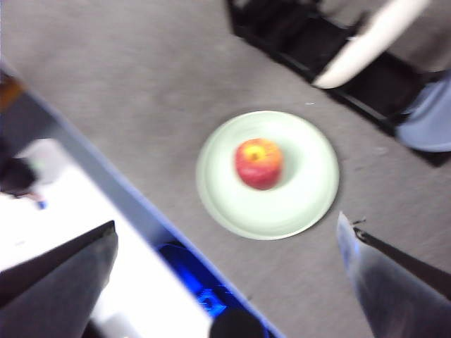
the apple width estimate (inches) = 2.6
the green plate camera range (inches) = 18.2
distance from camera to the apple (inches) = 16.9
